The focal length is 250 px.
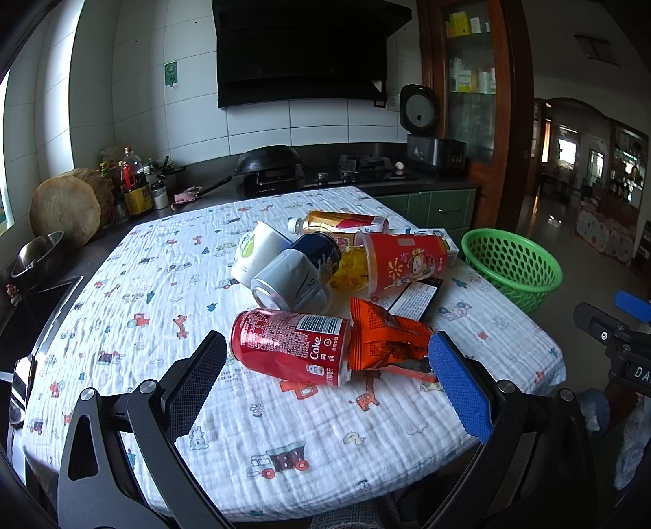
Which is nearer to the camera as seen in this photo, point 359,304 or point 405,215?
point 359,304

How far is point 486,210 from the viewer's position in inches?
43.42

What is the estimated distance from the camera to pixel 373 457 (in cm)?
15.8

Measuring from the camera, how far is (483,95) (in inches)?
35.81

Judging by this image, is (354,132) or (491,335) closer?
(491,335)

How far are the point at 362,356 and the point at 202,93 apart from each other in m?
1.34

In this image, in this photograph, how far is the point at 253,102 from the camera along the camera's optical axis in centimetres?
99.3

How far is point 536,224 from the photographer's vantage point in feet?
8.38

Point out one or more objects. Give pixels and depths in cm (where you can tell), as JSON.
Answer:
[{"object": "black wrapper", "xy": [415, 294], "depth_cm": 31.0}, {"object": "white cup", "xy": [256, 252], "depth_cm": 31.7}, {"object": "red paper cup", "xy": [402, 262], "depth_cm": 29.5}, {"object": "sink", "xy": [24, 313]}, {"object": "round chopping block", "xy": [65, 209]}, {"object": "tea bottle", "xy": [342, 221], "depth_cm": 41.1}]

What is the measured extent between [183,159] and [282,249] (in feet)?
3.70

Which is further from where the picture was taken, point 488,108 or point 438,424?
point 488,108

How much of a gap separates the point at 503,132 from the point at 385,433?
4.209 ft

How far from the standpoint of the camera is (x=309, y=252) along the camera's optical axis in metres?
0.29

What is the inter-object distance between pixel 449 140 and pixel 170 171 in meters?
1.30

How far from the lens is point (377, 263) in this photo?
290 millimetres

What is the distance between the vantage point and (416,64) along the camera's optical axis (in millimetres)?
1130

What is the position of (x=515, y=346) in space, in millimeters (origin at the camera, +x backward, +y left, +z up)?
(-234, -232, -104)

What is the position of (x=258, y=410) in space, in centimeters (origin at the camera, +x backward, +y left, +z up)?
(-20.0, 6.5, -13.8)
